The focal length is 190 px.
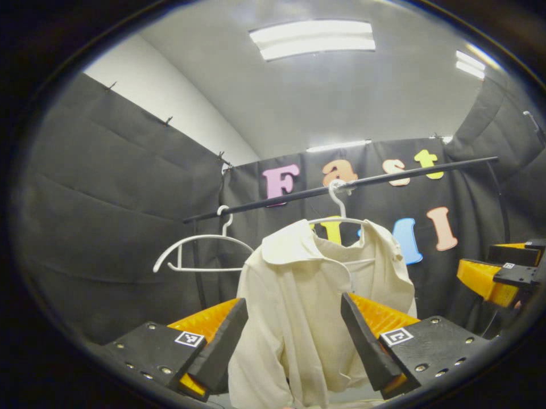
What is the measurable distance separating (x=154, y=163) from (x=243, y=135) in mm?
2474

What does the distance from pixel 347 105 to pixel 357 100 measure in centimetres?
18.1

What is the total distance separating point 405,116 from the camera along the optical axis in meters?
1.816

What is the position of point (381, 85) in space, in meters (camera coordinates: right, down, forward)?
(1.308, -1.735, 1.507)

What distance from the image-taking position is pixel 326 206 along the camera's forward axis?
115.1 centimetres

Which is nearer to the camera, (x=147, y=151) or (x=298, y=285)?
(x=298, y=285)

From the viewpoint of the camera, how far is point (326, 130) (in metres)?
2.652

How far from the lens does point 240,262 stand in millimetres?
1076

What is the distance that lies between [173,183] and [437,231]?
5.363ft

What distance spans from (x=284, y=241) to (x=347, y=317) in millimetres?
178

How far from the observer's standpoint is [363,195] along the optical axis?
0.999m

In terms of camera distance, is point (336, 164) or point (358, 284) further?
point (336, 164)

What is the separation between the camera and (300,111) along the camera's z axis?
93.99 inches

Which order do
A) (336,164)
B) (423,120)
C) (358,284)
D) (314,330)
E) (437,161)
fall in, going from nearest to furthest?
1. (314,330)
2. (358,284)
3. (437,161)
4. (336,164)
5. (423,120)

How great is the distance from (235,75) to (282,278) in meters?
2.788

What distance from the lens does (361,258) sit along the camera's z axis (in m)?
0.347

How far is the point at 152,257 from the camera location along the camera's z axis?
755 millimetres

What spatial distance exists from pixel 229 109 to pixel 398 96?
2.558 m

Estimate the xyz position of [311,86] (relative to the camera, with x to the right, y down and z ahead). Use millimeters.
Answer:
(471, -1811, 1911)

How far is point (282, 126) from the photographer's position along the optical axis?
2.801 m

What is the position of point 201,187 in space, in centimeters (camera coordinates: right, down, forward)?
(-55.6, -15.0, 131.9)

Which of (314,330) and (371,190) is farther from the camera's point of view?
(371,190)

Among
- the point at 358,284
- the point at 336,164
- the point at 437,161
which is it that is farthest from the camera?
the point at 336,164
